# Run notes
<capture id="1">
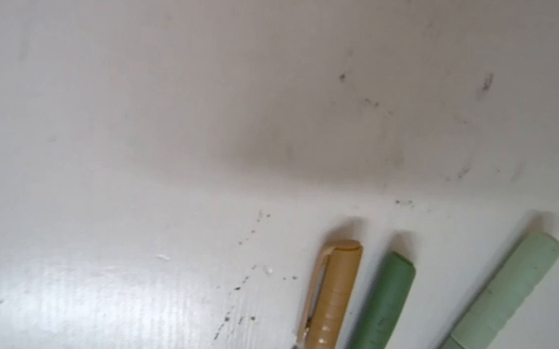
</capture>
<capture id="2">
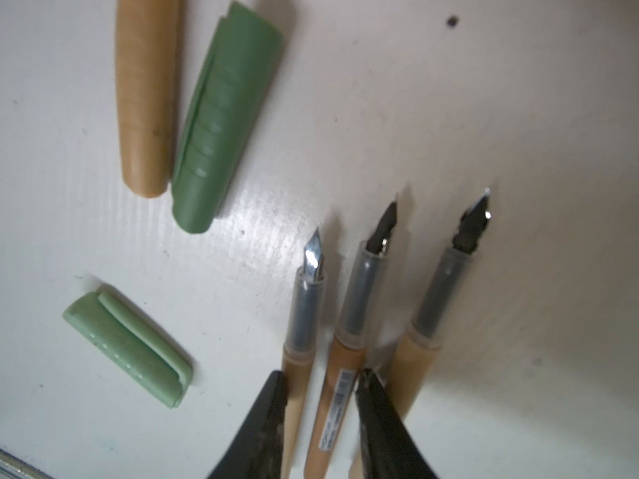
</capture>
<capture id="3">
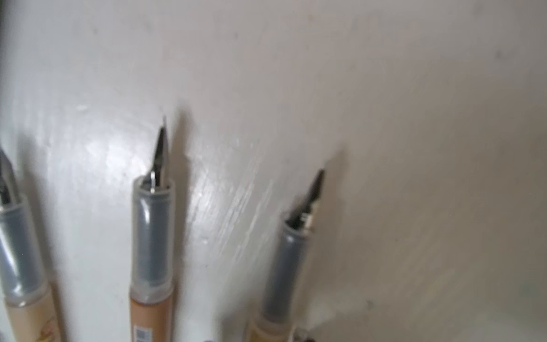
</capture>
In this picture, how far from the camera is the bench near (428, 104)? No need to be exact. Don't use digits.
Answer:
Seven centimetres.
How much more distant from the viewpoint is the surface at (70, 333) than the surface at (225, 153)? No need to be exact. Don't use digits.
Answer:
Three centimetres.
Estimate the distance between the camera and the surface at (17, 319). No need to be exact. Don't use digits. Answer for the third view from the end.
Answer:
Fourteen centimetres.
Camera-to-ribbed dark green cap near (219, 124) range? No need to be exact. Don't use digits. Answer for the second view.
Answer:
Seven centimetres.
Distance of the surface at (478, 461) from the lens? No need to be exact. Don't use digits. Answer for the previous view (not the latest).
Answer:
Eleven centimetres.
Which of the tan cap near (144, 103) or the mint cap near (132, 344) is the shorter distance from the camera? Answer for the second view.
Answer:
The tan cap.
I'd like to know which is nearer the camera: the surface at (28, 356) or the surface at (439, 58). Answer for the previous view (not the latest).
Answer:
The surface at (439, 58).
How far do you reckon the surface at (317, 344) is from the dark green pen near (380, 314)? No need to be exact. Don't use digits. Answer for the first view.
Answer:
Three centimetres.
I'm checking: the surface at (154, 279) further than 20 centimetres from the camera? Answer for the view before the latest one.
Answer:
No.
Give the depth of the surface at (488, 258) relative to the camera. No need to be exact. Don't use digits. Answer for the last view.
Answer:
Eight centimetres.
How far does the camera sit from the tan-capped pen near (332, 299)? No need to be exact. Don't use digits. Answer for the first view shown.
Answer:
Fifteen centimetres.
